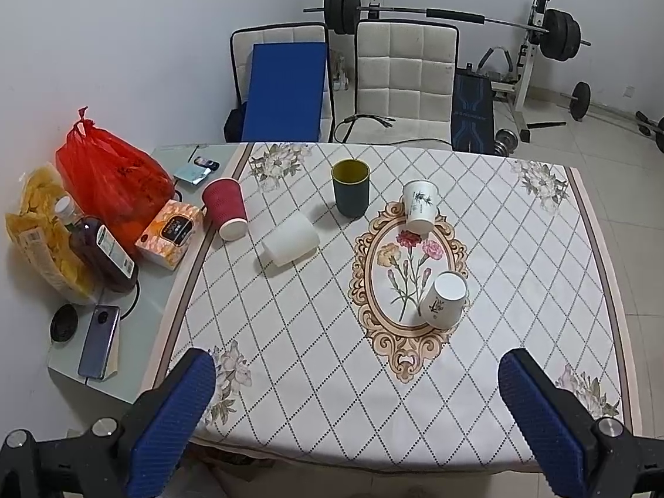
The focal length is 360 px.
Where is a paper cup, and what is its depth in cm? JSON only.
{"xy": [294, 238], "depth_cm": 65.1}
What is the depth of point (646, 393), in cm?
109.7
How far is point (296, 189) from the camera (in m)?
0.80
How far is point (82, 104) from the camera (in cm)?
60.0
